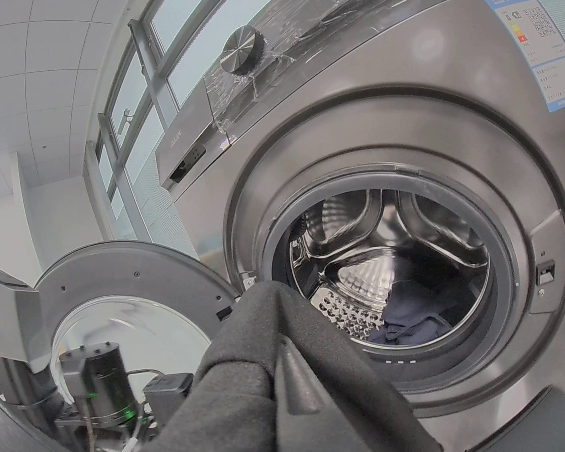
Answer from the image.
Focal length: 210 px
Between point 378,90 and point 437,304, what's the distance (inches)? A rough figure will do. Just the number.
15
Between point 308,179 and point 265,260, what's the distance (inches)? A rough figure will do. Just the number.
5
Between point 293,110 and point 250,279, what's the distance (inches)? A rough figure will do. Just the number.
10
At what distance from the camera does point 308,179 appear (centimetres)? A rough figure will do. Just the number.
22
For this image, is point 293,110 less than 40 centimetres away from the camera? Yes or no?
yes
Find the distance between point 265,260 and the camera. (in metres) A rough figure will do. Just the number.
0.29
